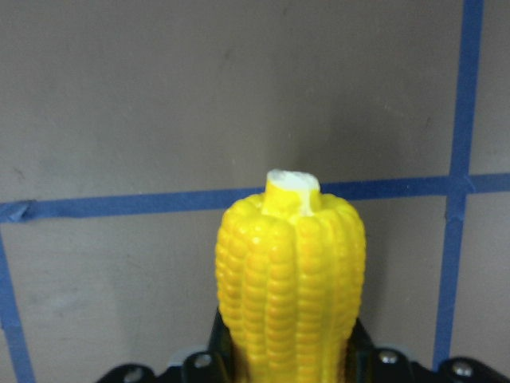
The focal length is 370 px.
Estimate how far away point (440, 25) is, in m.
0.169
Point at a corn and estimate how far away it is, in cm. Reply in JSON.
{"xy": [291, 243], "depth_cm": 11.1}
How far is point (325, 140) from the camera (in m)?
0.180
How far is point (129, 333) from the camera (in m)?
0.200
